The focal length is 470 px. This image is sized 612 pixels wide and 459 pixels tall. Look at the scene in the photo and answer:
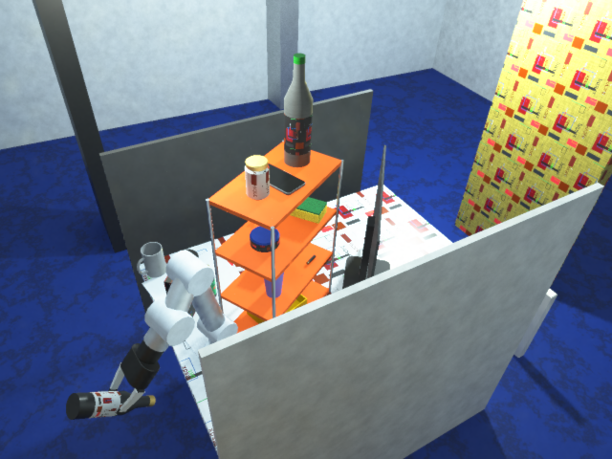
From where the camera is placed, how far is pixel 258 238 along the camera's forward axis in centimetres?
131.2

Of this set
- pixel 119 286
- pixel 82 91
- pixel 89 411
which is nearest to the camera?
pixel 89 411

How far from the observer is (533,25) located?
2.217 metres

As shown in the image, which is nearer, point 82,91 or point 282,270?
point 282,270

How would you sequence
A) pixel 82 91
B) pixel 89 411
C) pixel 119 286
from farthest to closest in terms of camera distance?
1. pixel 119 286
2. pixel 82 91
3. pixel 89 411

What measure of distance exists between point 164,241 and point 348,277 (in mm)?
810

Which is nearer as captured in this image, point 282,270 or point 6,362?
point 282,270

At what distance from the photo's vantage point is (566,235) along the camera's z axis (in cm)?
141.7

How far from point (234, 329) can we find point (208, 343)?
5.74 inches

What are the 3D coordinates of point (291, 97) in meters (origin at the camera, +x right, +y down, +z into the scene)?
(-0.038, -0.338, 1.206)

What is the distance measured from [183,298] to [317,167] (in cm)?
51.2

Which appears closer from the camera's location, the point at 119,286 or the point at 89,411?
the point at 89,411

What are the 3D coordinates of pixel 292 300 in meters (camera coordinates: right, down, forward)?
(-0.043, 0.215, 1.427)

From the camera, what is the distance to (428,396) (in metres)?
1.644

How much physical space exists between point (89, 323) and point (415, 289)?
1890mm

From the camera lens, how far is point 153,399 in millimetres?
1280

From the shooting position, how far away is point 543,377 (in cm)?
225.7

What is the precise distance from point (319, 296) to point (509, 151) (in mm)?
1496

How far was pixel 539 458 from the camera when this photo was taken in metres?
1.964

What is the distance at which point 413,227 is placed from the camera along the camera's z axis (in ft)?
6.621

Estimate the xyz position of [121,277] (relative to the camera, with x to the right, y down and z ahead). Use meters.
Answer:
(-1.042, 0.274, 2.641)

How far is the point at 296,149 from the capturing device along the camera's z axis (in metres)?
1.290

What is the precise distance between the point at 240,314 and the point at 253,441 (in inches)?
19.83
